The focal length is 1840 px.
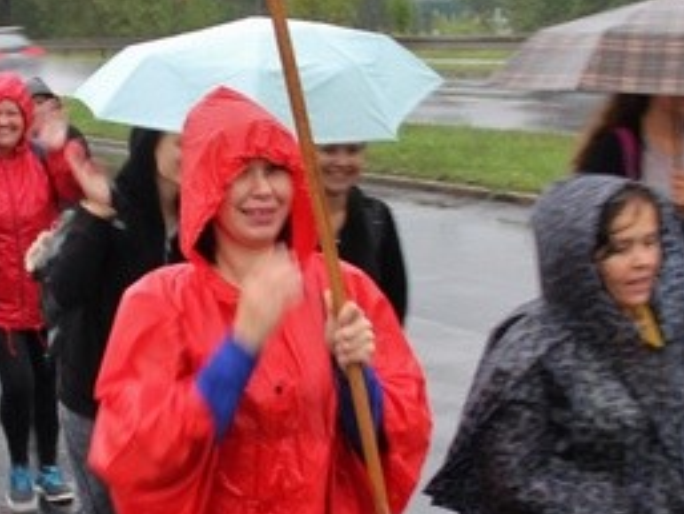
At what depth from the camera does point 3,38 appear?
34.3 m

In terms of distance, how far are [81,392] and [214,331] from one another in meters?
1.81

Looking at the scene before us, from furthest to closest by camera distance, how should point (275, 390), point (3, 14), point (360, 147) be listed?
point (3, 14) > point (360, 147) > point (275, 390)

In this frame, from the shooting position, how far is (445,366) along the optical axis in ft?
32.2

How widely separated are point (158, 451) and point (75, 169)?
223cm

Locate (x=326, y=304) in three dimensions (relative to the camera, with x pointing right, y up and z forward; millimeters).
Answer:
(-31, -92, 3505)

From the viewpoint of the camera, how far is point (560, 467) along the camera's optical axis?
3.67m

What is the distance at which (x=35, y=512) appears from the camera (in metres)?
7.36

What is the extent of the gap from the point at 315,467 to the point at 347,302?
0.31 metres

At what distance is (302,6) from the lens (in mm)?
39742

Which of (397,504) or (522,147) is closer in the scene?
(397,504)

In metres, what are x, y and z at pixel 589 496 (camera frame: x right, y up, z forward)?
(0.49, -0.47, 3.64)

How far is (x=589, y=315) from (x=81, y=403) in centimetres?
188

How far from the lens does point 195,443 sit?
319 cm

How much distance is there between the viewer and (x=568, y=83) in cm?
496

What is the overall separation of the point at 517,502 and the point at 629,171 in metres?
1.60

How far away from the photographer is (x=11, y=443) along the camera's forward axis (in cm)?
732

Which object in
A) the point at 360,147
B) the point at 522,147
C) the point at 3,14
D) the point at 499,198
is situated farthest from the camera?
the point at 3,14

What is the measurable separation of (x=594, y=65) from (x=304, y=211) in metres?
1.66

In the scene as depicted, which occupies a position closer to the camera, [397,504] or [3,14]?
[397,504]

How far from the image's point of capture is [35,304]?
7094 millimetres

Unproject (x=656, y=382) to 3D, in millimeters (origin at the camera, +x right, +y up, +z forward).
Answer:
(629, -251, 3709)

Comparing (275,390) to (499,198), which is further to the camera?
(499,198)
